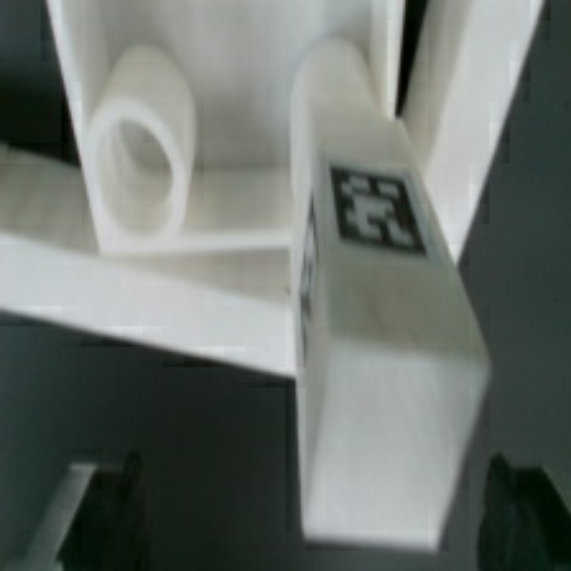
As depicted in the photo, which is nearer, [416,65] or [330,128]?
[330,128]

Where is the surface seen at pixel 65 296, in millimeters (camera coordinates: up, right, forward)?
(-3, -86, 154)

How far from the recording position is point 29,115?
6.13 inches

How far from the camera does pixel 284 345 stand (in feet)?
0.541

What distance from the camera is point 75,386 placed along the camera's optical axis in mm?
206

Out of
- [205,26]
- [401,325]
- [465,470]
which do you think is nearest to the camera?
[401,325]

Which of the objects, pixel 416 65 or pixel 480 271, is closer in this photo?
pixel 416 65

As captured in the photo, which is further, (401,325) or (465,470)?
(465,470)

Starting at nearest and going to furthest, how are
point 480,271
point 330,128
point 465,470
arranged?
1. point 330,128
2. point 480,271
3. point 465,470

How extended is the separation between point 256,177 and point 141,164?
4.6 centimetres

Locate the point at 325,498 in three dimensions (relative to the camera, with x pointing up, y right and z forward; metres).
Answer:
(-0.026, 0.008, 0.086)

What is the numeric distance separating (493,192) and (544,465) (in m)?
0.127

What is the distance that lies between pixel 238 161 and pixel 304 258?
66mm

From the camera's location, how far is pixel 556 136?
0.166 m

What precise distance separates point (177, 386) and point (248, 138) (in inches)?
3.49

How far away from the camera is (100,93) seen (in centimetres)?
13.9

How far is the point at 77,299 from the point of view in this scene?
15.5cm

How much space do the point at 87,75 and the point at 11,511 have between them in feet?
0.618

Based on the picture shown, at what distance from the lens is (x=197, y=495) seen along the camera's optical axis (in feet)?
0.791

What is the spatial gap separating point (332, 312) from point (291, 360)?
0.091 m

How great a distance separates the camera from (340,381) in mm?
76

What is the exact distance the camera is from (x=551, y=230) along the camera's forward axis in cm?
18.3

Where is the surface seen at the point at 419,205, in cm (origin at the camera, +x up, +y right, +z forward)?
(1.1, 3.3, 10.2)
